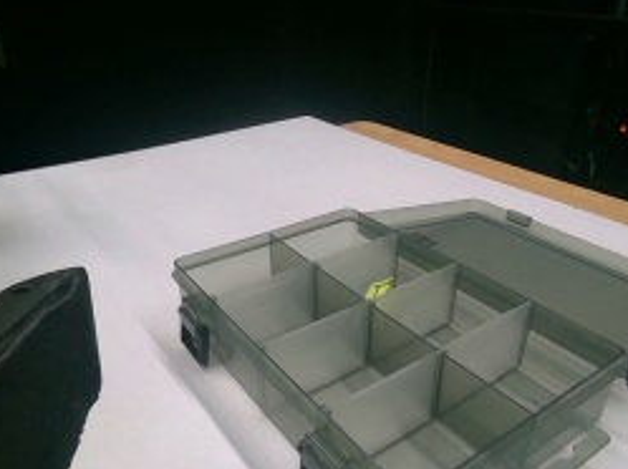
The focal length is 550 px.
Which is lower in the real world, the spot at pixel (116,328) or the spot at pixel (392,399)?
It's the spot at pixel (116,328).
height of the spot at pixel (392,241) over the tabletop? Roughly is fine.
It's 4 centimeters up.
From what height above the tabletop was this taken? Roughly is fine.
It's 19 centimeters up.
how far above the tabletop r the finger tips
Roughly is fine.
I'd estimate 13 centimeters.
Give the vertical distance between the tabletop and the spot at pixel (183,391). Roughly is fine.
Its height is 0 centimeters.
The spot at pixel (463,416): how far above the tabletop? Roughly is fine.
It's 2 centimeters up.
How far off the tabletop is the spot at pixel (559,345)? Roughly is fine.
Its height is 3 centimeters.
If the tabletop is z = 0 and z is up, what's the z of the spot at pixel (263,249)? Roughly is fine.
It's 3 centimeters up.
